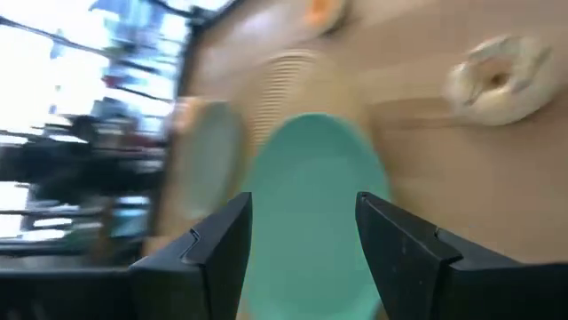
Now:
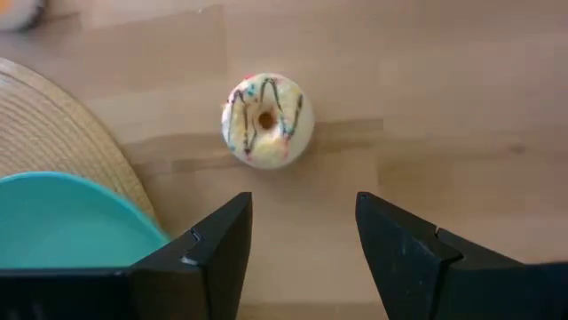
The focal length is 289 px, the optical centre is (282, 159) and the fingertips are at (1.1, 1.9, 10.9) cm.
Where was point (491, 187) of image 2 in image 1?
out of view
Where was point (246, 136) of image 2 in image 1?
[472, 90]
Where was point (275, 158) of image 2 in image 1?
[500, 110]
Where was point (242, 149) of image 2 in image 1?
[466, 100]
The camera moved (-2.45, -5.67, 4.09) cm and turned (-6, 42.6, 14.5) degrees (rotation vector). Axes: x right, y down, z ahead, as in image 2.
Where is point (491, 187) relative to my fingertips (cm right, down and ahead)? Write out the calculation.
Match in image 1: out of view, so can't triangulate
Depth by eye ≈ 14.0 cm
Right of the camera ≈ 10.3 cm
Down from the camera ≈ 1.4 cm
From the fingertips = (right, down, depth) - fingertips = (10.3, 1.4, 14.0) - (1.1, 1.9, 10.9) = (9.2, -0.5, 3.1) cm
Between the fingers? no
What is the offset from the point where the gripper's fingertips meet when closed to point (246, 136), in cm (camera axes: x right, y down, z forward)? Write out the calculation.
Match in image 1: (472, 90)
Lens distortion: small
With the camera's turn undone = (472, 90) rotated by (6, -42.6, -14.5) degrees = (215, 53)
Shift in y = 53 - 136 = -83 px
Pixels from centre = 53 - 159 = -106 px
Depth = (focal length × move down - pixels from centre × move ahead) / shift = (289 × (-5.67) - (-106) × 4.09) / (-83) = (-1638.63 - (-433.54)) / (-83) = -1205.09 / (-83) = 14.5 cm
Right of the camera = (x - centre x) × depth / focal length = (246 - 282) × 14.5 / 289 = -1.8 cm
Down from the camera = (y - centre y) × depth / focal length = (136 - 159) × 14.5 / 289 = -1.2 cm
From the fingertips = (right, down, depth) - fingertips = (-1.8, -1.2, 14.5) - (1.1, 1.9, 10.9) = (-2.9, -3.1, 3.6) cm
Between the fingers? no
